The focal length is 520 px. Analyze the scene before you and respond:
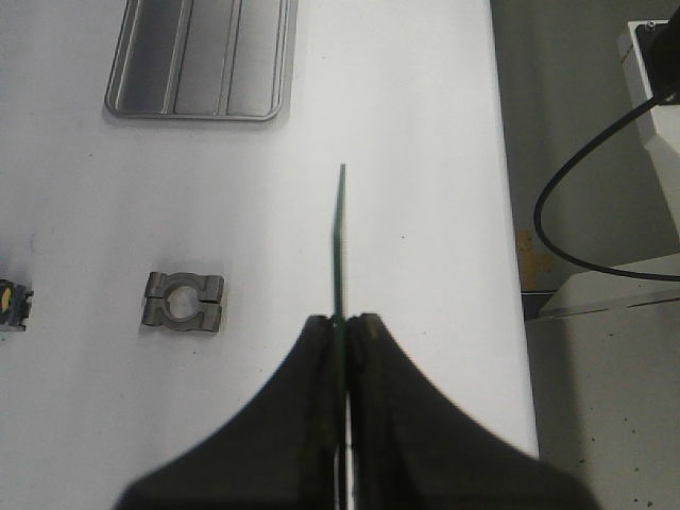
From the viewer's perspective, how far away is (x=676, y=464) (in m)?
0.578

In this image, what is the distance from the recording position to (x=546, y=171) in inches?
47.70

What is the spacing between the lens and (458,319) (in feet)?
1.208

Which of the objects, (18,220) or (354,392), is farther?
(18,220)

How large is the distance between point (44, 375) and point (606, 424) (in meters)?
0.646

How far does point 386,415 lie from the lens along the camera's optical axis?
0.253 feet

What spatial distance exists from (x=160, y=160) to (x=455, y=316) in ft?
0.844

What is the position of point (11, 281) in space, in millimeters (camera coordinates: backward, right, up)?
(-383, -241, -36)

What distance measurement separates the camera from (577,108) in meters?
1.267

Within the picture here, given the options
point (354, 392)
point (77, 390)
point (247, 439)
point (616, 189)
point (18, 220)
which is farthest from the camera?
point (616, 189)

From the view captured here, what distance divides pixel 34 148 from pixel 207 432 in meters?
0.267

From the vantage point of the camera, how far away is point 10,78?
448 mm

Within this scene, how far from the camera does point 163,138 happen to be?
42.4 centimetres

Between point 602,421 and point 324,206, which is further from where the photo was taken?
point 602,421

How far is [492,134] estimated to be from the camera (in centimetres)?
42.0

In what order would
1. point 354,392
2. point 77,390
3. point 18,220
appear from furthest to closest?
point 18,220 → point 77,390 → point 354,392

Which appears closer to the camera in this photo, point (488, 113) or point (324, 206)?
point (324, 206)

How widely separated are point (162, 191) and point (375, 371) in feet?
1.154

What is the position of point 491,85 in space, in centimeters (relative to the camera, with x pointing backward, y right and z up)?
(-43.8, 12.6, 12.2)

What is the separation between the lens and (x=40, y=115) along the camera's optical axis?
17.08 inches

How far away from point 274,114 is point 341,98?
5.8 centimetres

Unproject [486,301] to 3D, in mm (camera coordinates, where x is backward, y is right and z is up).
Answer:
(-372, 104, -50)

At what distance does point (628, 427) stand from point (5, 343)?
668 mm
